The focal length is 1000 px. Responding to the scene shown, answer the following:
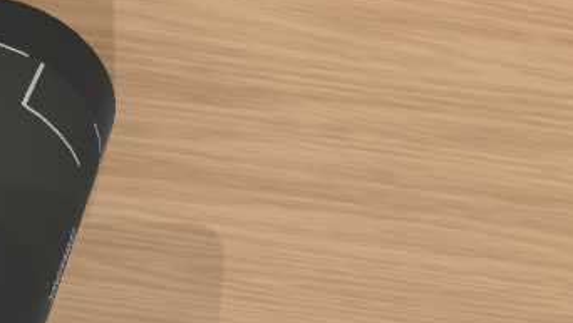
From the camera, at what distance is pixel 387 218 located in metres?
0.228

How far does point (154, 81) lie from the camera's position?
0.686 ft

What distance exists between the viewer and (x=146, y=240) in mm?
236

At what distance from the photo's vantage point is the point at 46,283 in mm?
168

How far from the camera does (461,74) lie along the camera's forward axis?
20.2cm

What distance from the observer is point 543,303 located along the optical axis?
0.242 metres

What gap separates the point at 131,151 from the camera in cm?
22.1

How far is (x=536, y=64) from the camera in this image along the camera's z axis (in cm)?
20.0

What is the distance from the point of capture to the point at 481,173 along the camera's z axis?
218 millimetres
